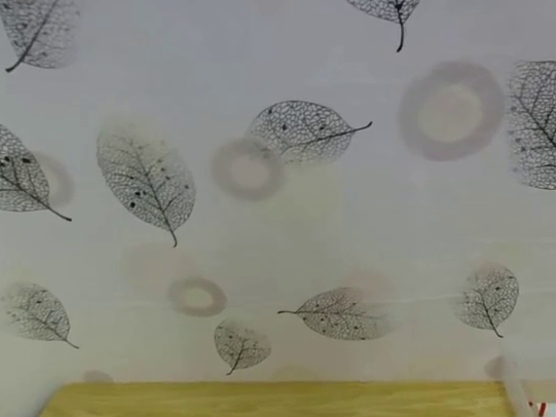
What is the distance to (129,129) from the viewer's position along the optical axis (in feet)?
1.678

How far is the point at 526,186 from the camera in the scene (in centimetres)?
48.7

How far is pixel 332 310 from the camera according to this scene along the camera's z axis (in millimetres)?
600

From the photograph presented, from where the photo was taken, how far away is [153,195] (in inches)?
21.33

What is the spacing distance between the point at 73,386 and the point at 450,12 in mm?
720

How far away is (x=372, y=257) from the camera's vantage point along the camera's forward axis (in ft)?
1.801

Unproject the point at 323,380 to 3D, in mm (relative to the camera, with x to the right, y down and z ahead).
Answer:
(65, 278, 681)

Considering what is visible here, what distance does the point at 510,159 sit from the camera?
18.70 inches

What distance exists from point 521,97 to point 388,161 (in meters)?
0.139

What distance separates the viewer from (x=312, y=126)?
0.477 m

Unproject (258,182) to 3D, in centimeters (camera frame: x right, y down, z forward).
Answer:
(-1.9, -2.9, 51.4)

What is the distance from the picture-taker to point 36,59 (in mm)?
486

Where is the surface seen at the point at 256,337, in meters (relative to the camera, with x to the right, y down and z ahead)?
(-0.028, 0.192, 0.643)

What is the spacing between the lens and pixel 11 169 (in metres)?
0.560
